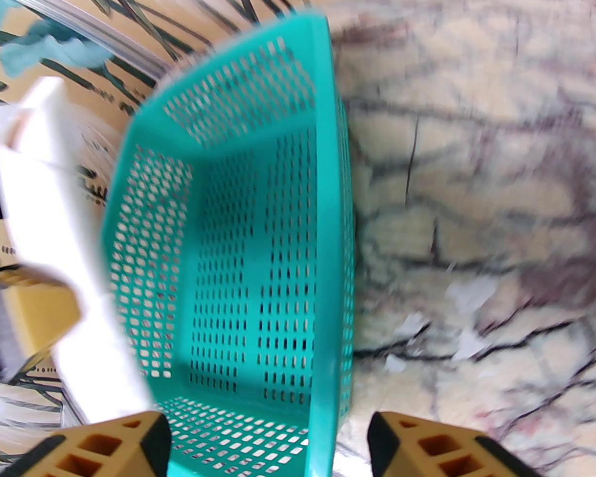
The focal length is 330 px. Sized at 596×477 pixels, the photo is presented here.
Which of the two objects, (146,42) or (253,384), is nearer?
(253,384)

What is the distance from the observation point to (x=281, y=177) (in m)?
0.316

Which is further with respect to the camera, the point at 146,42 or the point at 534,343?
the point at 146,42

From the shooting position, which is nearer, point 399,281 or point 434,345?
point 434,345

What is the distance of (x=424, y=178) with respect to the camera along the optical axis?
241 mm

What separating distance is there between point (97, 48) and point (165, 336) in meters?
0.620

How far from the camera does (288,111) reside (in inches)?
12.15

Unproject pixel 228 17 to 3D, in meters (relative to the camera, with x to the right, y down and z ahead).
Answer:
(-0.114, -0.391, 0.470)

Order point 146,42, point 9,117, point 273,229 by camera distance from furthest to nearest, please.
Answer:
point 146,42 > point 9,117 > point 273,229

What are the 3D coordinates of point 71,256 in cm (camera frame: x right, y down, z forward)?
(-10.5, 0.8, 12.6)

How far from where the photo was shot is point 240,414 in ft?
0.816

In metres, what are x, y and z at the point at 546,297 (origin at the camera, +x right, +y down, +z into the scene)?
(0.169, 0.038, 0.166)

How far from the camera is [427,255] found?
0.225 meters

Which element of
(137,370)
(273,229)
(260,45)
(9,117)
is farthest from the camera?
(9,117)

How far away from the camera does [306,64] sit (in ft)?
0.819

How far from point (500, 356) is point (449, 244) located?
0.292 feet

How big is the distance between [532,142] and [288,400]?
0.287m

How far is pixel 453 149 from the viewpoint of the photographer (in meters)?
0.232

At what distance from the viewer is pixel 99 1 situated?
1.333ft

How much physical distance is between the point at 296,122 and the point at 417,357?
0.243 meters

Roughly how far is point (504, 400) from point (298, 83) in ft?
0.992

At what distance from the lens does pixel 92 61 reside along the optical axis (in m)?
0.509

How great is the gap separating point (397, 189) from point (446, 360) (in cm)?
13.5
